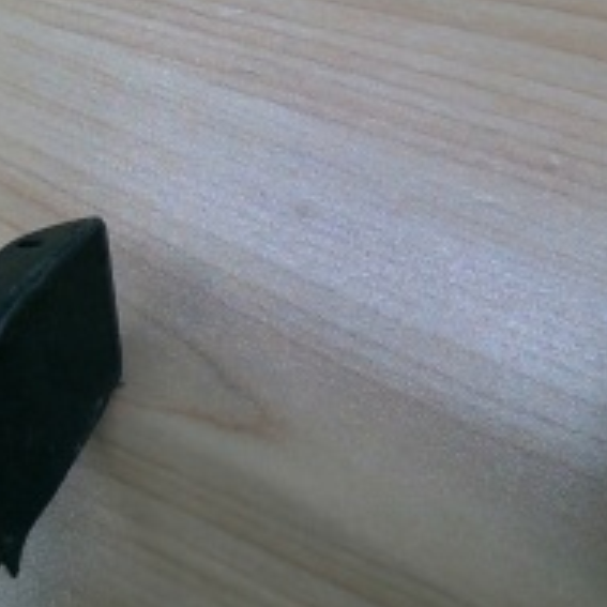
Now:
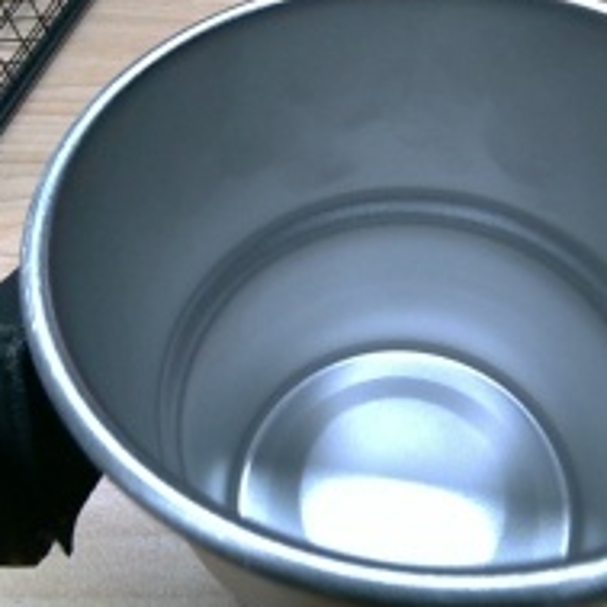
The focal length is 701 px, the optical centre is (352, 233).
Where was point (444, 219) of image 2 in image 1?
out of view
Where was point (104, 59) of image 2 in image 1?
out of view
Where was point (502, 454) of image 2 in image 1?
out of view
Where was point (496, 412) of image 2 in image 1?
out of view
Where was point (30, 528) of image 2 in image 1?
on the gripper
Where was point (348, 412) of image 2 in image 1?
out of view
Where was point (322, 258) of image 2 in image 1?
out of view
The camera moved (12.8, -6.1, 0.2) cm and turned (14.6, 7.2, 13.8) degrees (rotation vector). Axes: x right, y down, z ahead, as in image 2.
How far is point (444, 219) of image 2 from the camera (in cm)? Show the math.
Same point in image 1: out of view, so can't triangulate
Depth by eye ≈ 10.4 cm
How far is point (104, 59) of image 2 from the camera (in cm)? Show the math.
Same point in image 1: out of view, so can't triangulate
Depth by eye ≈ 22.8 cm
